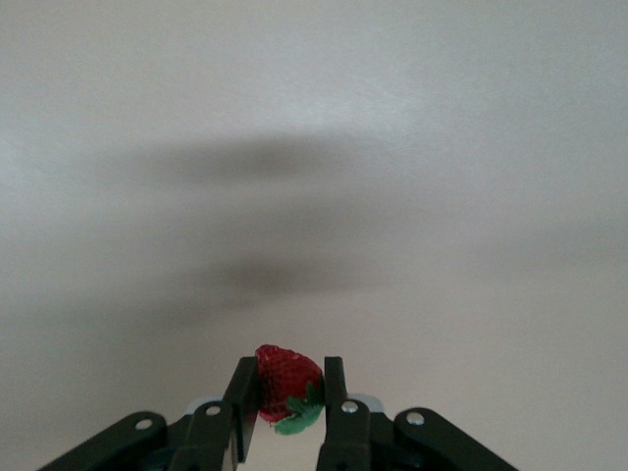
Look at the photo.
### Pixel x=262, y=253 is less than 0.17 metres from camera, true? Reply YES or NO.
NO

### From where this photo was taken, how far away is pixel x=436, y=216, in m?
approx. 0.312 metres

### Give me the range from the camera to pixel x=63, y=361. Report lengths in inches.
approx. 13.6 inches

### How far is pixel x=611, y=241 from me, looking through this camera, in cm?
approx. 31.8 centimetres

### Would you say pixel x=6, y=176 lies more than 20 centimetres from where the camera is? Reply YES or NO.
YES

